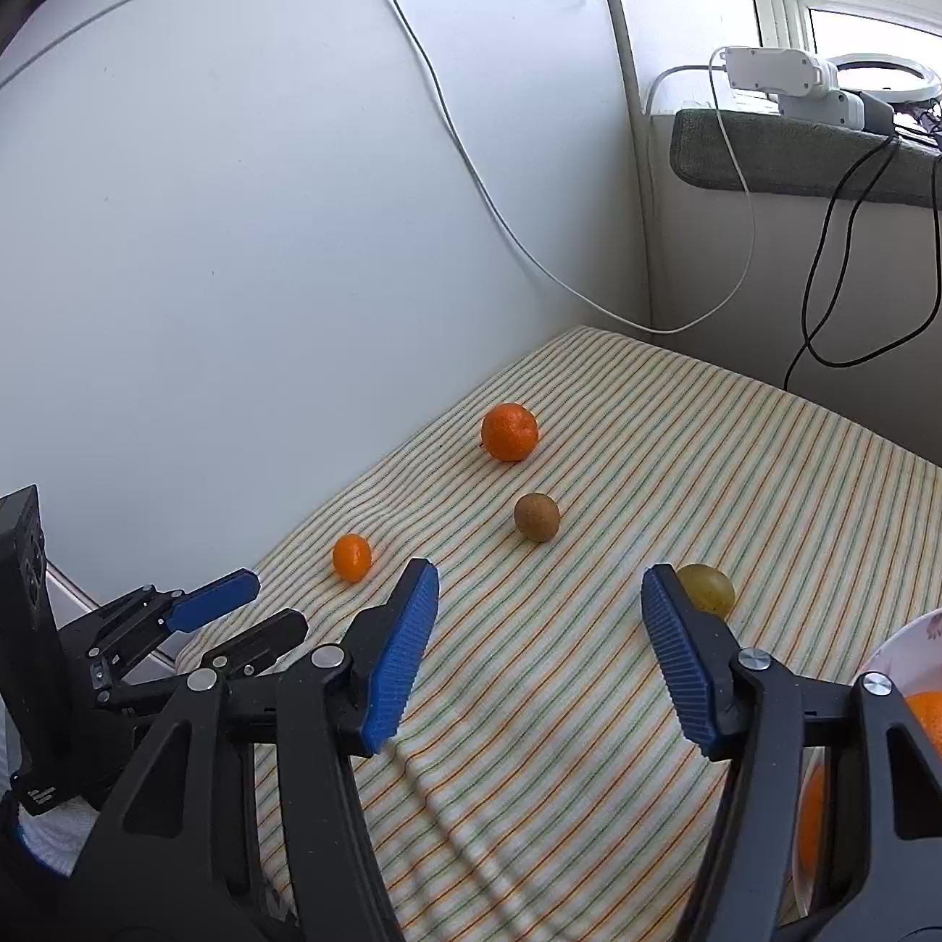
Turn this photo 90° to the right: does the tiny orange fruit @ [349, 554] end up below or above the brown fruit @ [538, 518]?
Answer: Above
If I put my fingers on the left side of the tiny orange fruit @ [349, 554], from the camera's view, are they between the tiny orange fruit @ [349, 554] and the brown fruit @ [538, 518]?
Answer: No
